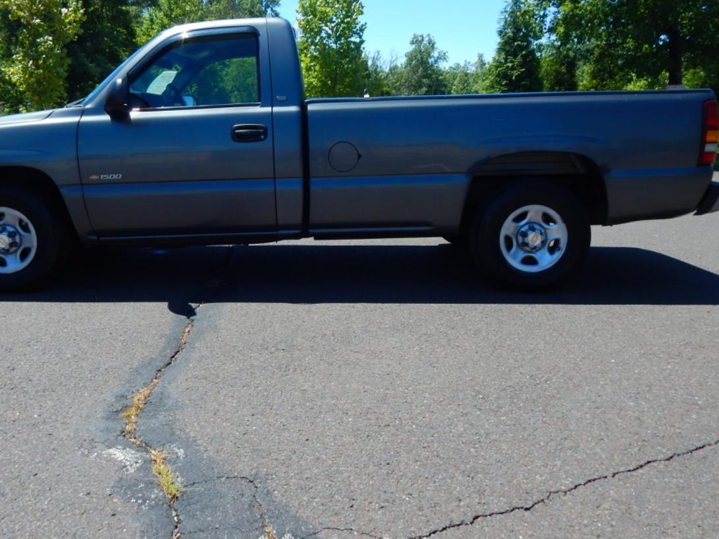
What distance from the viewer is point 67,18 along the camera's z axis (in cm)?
2163

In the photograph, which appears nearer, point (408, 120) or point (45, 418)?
point (45, 418)

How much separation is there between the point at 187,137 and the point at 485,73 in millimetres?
42500

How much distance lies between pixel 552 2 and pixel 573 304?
25.2 metres

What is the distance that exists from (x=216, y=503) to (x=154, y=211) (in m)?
3.10

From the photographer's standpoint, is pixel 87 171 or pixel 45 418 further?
pixel 87 171

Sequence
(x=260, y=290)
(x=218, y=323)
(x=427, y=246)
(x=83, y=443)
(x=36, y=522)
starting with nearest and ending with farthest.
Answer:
1. (x=36, y=522)
2. (x=83, y=443)
3. (x=218, y=323)
4. (x=260, y=290)
5. (x=427, y=246)

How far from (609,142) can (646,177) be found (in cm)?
40

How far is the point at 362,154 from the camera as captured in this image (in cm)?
523

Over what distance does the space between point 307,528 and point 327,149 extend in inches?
128

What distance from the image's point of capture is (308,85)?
2920 cm

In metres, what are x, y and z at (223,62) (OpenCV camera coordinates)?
(-1.07, -1.63, 5.44)

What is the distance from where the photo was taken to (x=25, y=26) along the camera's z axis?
845 inches

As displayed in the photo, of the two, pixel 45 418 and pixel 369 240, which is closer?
pixel 45 418

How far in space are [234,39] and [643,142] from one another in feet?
10.5

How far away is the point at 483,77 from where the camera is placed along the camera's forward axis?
157 feet

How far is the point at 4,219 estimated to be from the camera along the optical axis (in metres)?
5.36

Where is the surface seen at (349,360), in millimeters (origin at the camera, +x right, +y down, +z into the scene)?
(-59, 519, 4087)

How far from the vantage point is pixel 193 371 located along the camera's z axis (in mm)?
3909

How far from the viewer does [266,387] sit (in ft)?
12.1

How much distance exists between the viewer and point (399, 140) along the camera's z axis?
5224 millimetres

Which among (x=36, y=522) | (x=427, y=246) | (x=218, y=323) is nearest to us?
(x=36, y=522)

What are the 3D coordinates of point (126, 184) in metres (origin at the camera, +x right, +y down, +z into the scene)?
(-1.74, -0.64, 5.20)
